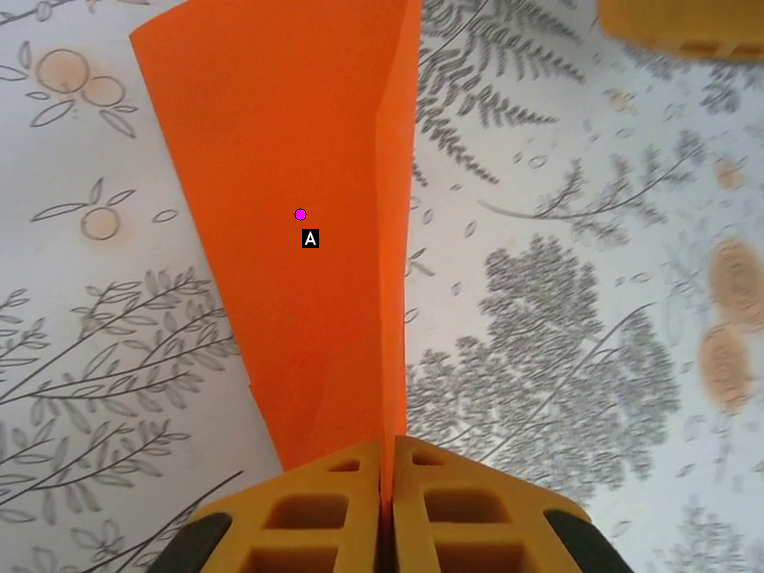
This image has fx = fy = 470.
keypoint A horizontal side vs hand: left
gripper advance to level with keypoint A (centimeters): 5.6
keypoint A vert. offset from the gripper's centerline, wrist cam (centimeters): up by 3.4
